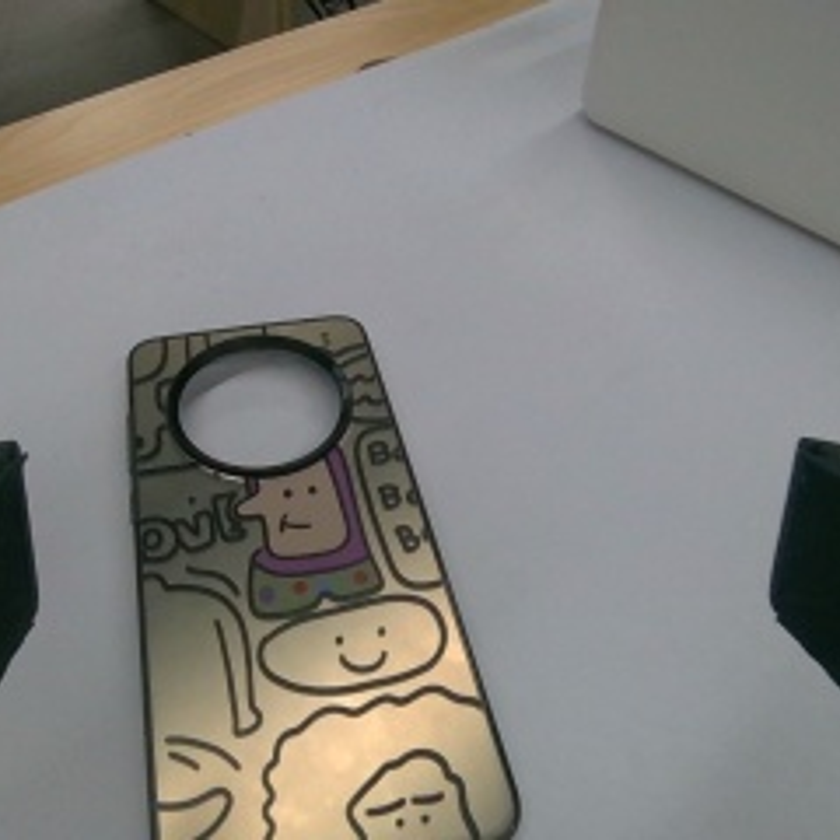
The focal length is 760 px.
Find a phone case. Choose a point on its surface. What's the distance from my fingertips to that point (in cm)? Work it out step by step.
Where the fingertips would meet: pixel (387, 470), depth: about 11.4 cm
Phone case: pixel (320, 715), depth: about 17.4 cm
Ahead = object depth - fingertip depth = 17.4 - 11.4 = 6.0 cm
Right of the fingertips: about -1.0 cm
Down from the fingertips: about 6.0 cm
Straight-line distance = sqrt(ahead^2 + right^2 + down^2) = sqrt(6.0^2 + (-1.0)^2 + 6.0^2) = 8.5 cm
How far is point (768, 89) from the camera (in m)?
0.288
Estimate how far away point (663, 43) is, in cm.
30.8
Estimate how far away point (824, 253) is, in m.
0.301
